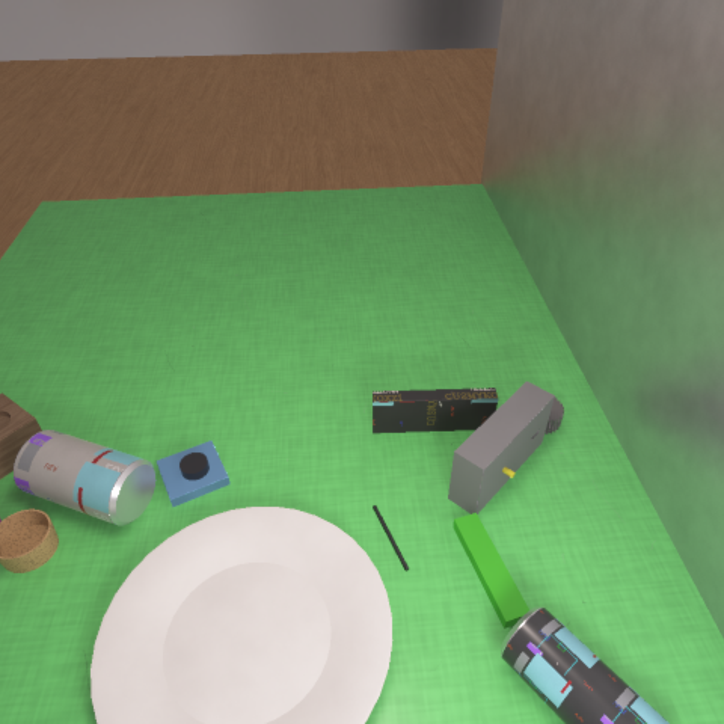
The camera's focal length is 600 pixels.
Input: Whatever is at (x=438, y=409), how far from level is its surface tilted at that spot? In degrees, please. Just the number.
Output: 90
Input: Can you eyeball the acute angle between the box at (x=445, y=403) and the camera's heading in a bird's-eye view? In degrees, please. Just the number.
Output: 89
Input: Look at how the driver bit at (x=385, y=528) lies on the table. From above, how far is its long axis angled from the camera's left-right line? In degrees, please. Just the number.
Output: 67
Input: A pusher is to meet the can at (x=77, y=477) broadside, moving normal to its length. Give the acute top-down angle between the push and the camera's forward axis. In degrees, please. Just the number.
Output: 21
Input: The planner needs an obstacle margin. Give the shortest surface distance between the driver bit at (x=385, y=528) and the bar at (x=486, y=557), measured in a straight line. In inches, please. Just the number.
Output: 2.3
